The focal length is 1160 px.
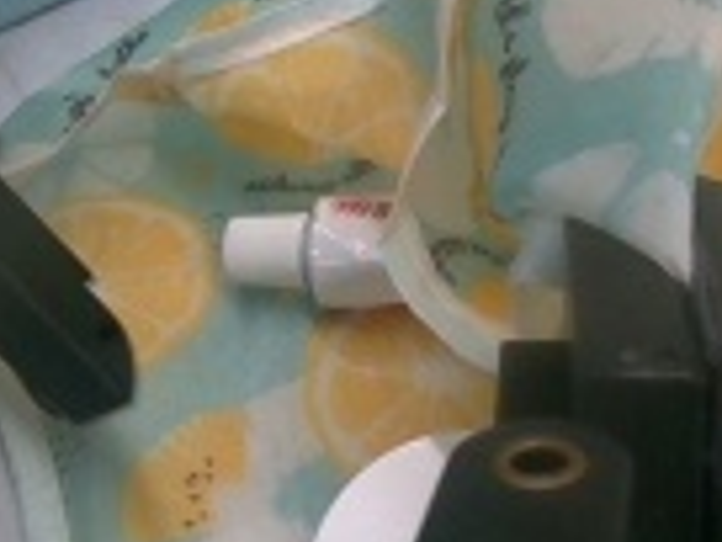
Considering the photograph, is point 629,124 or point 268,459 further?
point 268,459

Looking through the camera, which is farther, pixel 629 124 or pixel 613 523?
pixel 629 124

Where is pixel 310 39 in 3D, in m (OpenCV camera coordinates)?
(-0.009, -0.046, 0.231)

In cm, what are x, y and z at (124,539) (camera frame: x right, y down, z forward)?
(-4.0, 4.7, 21.6)

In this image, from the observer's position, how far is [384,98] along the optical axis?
22.9cm

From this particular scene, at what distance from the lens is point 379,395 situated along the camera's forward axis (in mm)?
225

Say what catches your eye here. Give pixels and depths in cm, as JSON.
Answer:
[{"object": "small tube", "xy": [315, 247], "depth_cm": 22.3}]

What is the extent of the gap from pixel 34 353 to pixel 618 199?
0.118 meters

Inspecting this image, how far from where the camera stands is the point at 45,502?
0.223 m

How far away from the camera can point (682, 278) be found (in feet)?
0.305

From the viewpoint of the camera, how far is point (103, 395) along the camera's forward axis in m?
0.195

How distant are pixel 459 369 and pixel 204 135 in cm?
7.3

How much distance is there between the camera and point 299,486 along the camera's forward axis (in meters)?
0.218

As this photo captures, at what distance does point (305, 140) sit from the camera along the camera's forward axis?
0.776 ft

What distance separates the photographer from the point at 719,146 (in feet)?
0.381

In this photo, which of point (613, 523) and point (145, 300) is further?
point (145, 300)

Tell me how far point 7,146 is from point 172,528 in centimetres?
10.5

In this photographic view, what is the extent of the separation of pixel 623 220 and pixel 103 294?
160 millimetres
